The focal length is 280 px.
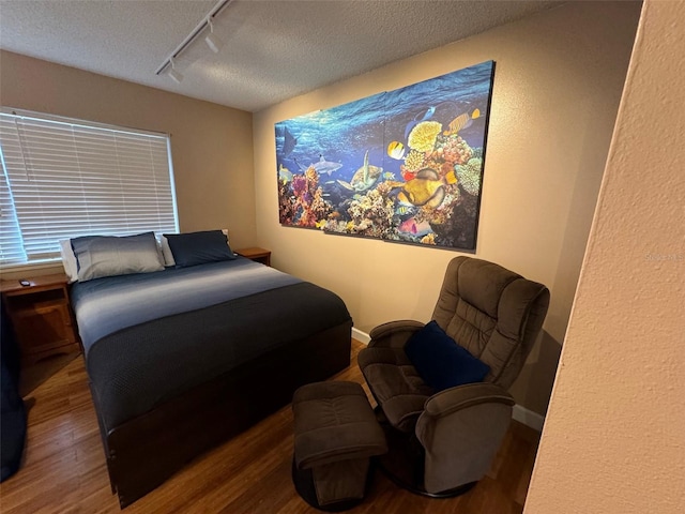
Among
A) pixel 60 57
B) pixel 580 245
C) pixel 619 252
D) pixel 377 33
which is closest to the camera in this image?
pixel 619 252

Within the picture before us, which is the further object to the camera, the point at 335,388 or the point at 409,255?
the point at 409,255

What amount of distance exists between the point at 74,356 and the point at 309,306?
2169 millimetres

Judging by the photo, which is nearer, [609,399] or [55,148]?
[609,399]

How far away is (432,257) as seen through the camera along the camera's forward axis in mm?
2174

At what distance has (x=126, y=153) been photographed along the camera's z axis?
2832 millimetres

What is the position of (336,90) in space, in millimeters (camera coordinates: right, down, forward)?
(-54, -1522, 2582)

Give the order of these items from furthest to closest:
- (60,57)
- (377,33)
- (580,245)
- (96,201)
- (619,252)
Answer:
(96,201), (60,57), (377,33), (580,245), (619,252)

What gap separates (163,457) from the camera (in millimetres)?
1400

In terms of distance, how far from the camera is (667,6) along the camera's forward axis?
0.32m

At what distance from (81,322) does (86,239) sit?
1.12m

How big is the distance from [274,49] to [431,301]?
7.26 ft

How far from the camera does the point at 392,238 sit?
2.35 metres

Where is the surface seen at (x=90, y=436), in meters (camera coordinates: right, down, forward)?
(-1.50, 1.06, 1.68)

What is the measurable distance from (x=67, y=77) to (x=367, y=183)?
2709 millimetres

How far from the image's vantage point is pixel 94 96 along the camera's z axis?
255 centimetres

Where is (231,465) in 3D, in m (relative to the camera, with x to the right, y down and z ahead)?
(-0.60, 1.13, 1.53)

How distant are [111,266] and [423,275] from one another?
2660 mm

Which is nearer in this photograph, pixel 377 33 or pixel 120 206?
pixel 377 33

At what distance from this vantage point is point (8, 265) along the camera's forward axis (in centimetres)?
237

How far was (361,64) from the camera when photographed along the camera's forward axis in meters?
2.23

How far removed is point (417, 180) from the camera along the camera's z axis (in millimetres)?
2119

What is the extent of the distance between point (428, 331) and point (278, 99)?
2822mm
